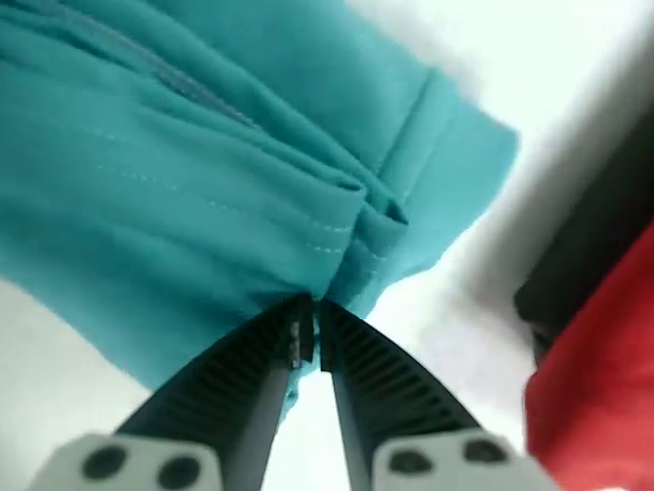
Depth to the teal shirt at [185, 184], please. It's roughly 12.4 cm from the lens.
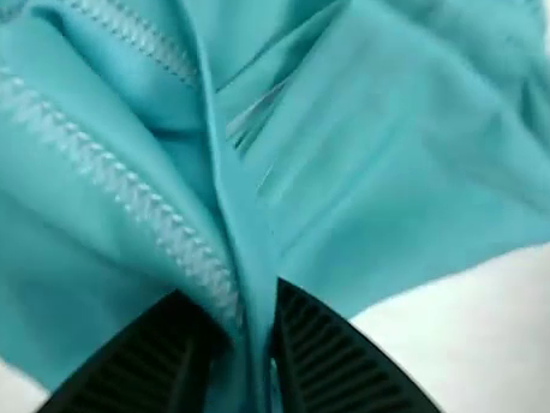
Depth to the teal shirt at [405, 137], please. It's roughly 16.5 cm from the lens.
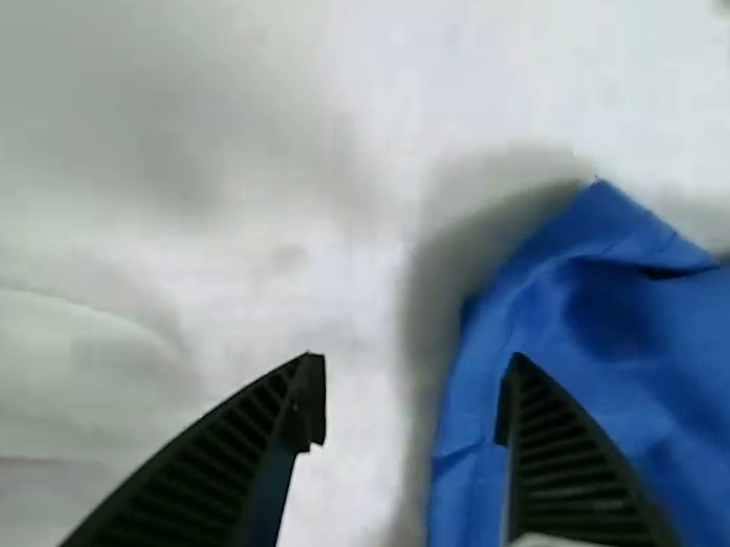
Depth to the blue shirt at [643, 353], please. It's roughly 16.6 cm from the lens.
